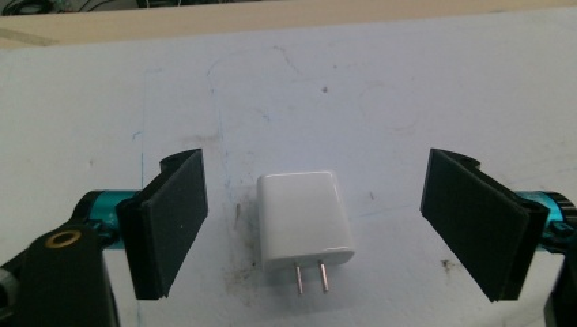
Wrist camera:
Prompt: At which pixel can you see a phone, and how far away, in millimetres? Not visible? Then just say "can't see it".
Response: can't see it

Prompt: Relative to the camera, is the point at x=485, y=56 farther off than the white plug adapter? (Y/N)
Not visible? Then just say "can't see it".
Response: Y

